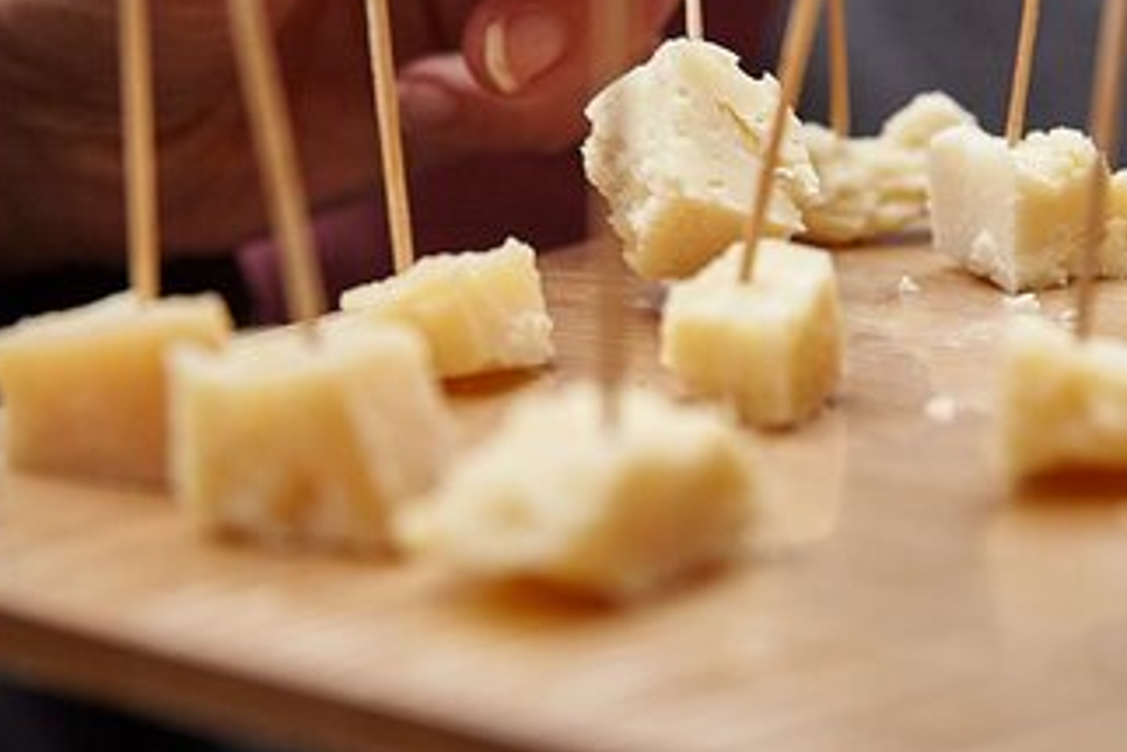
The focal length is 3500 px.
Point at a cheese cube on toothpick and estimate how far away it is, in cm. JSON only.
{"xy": [593, 494], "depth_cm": 35.0}
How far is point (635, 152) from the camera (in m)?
0.464
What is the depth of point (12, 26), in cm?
51.4
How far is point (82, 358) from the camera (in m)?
0.389
